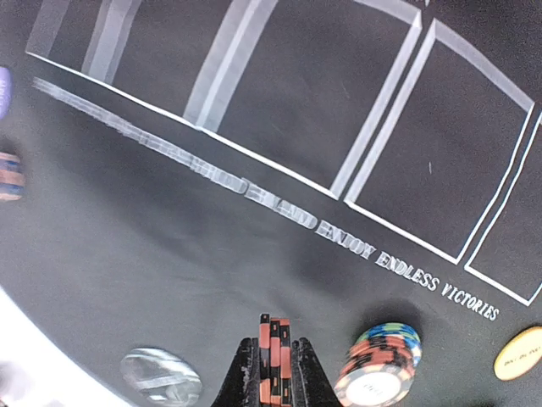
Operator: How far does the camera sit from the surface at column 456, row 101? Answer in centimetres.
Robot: About 11.0 cm.
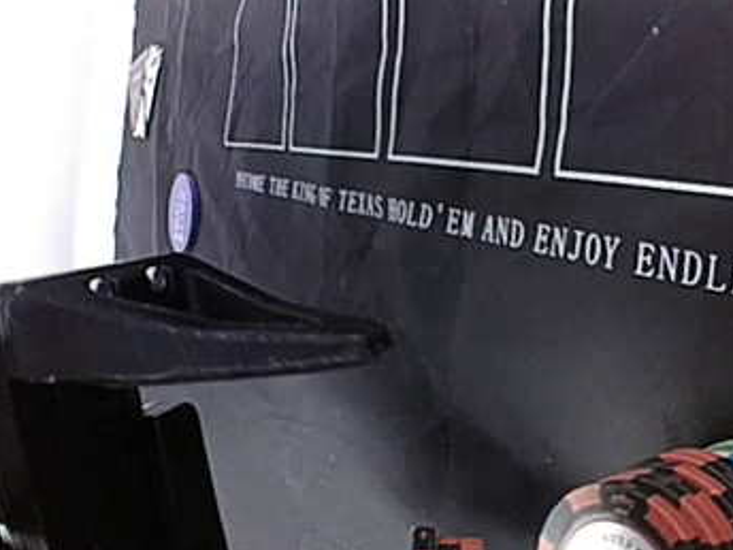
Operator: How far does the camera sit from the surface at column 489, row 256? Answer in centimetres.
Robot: About 19.3 cm.
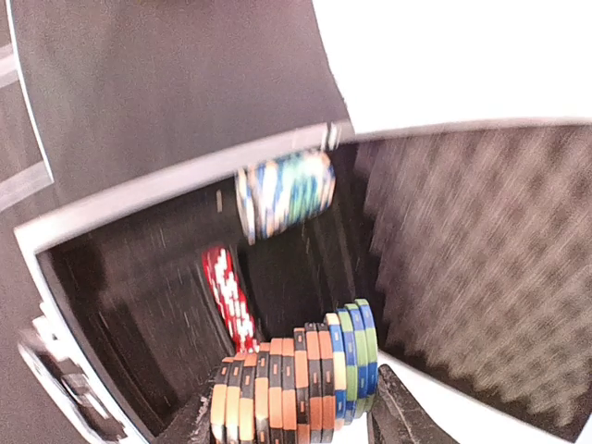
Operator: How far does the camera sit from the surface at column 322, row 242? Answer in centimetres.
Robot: About 24.4 cm.
